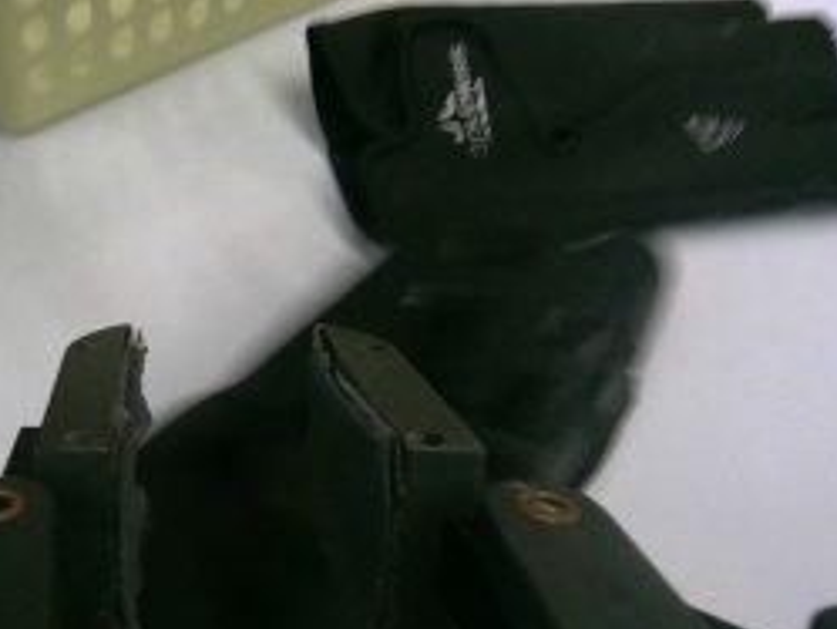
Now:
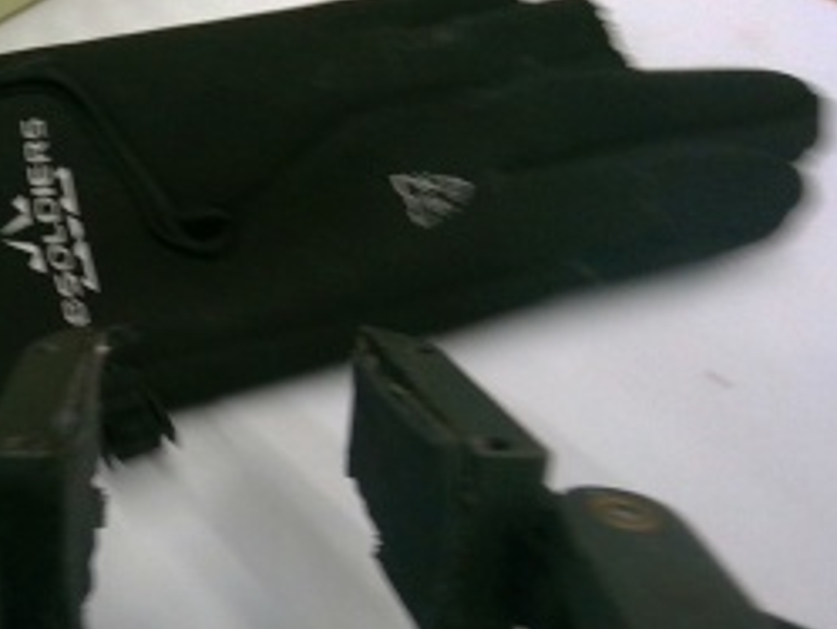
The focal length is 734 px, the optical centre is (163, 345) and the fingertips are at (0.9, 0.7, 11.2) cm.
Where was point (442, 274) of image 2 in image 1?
[718, 181]
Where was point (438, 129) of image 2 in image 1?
[718, 91]
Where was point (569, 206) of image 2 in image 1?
[811, 148]
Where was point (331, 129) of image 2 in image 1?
[645, 82]
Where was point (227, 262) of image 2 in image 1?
[572, 158]
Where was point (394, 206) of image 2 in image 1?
[686, 136]
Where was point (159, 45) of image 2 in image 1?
[531, 10]
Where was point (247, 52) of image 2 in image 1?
[589, 22]
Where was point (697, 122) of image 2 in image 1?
out of view
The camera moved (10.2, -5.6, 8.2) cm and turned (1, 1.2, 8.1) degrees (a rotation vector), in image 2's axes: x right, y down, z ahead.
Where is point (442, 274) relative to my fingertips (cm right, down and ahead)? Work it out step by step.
In image 1: (718, 181)
Lens distortion: small
Without the rotation = (718, 181) rotated by (-1, -1.2, -8.1) degrees = (665, 123)
Shift in x = 665 - 442 = 223 px
Pixels from centre = 665 - 163 = 502 px
Depth = (focal length · move right - pixels from centre · move ahead) / shift = (734 · 10.2 - 502 · 8.2) / 223 = (7486.8 - 4116.4) / 223 = 3370.4 / 223 = 15.1 cm
Right of the camera = (x - centre x) · depth / focal length = (442 - 163) · 15.1 / 734 = 5.7 cm
Down from the camera = (y - centre y) · depth / focal length = (274 - 345) · 15.1 / 734 = -1.5 cm
From the fingertips = (right, down, depth) - fingertips = (5.7, -1.5, 15.1) - (0.9, 0.7, 11.2) = (4.8, -2.2, 3.9) cm
Would closing now pinch that exact spot? no
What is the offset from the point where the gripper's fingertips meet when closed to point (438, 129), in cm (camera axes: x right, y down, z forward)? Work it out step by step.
In image 1: (718, 91)
Lens distortion: small
Without the rotation = (718, 91) rotated by (-1, -1.2, -8.1) degrees = (651, 36)
Shift in x = 651 - 438 = 213 px
Pixels from centre = 651 - 163 = 488 px
Depth = (focal length · move right - pixels from centre · move ahead) / shift = (734 · 10.2 - 488 · 8.2) / 213 = (7486.8 - 4001.6) / 213 = 3485.2 / 213 = 16.4 cm
Right of the camera = (x - centre x) · depth / focal length = (438 - 163) · 16.4 / 734 = 6.1 cm
Down from the camera = (y - centre y) · depth / focal length = (129 - 345) · 16.4 / 734 = -4.8 cm
From the fingertips = (right, down, depth) - fingertips = (6.1, -4.8, 16.4) - (0.9, 0.7, 11.2) = (5.2, -5.5, 5.2) cm
Would closing now pinch that exact spot? no
